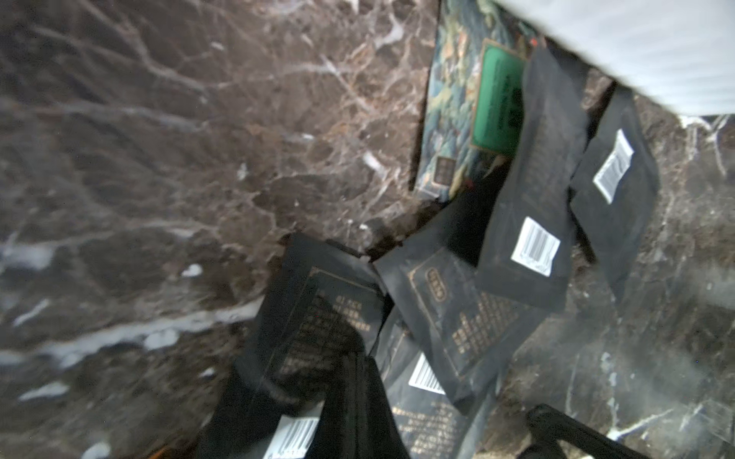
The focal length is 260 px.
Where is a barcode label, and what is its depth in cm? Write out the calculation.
Location: (537, 246)
Edge pixels: (529, 268), (543, 228)
Apparent size = √((543 − 529)² + (268 − 228)²) = 42 px
Physical size ≈ 1.6 cm
Distance = focal length × physical size ÷ apparent size = 260 × 1.6 ÷ 42 = 9.9 cm
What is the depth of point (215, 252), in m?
0.077
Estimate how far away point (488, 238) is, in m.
0.086
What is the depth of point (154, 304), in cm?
7.4
